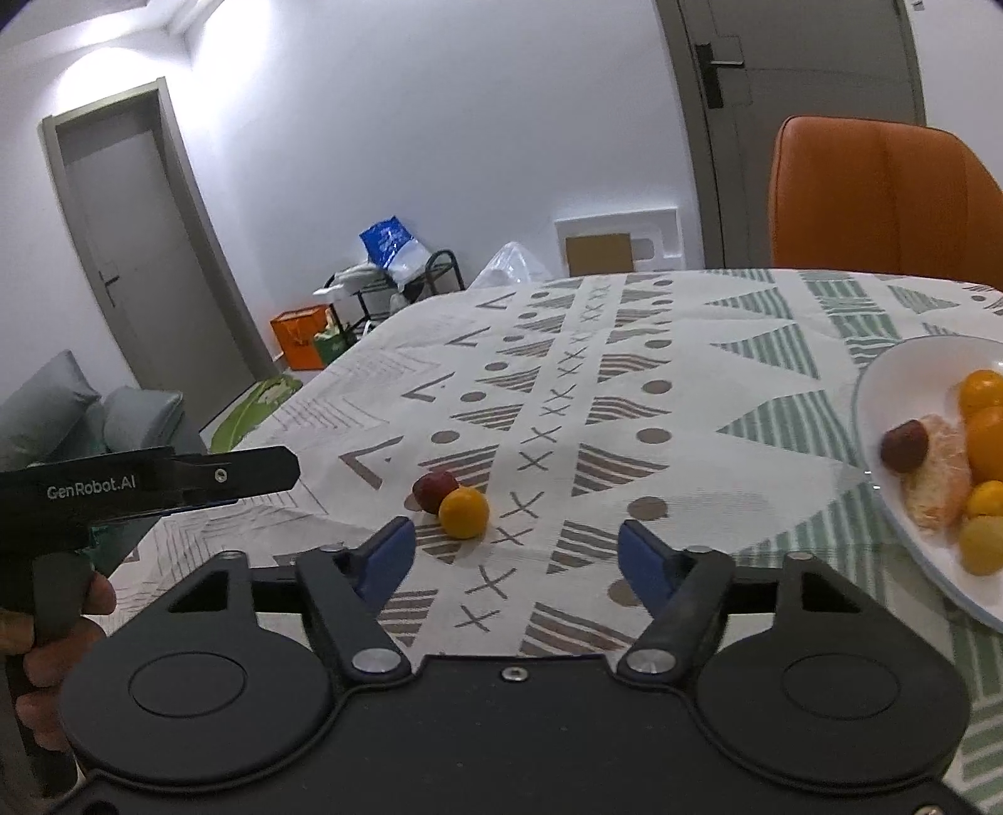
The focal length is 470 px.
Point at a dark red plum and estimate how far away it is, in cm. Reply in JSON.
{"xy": [434, 491], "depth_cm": 23.1}
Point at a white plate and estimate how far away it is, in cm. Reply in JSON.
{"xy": [875, 402], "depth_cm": 17.3}
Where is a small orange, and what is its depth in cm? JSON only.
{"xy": [462, 513], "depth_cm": 21.4}
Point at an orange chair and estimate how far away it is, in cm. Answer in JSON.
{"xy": [878, 201], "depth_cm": 46.7}
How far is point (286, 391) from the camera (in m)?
2.288
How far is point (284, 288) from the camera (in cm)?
231.5
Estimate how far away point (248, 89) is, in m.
1.613
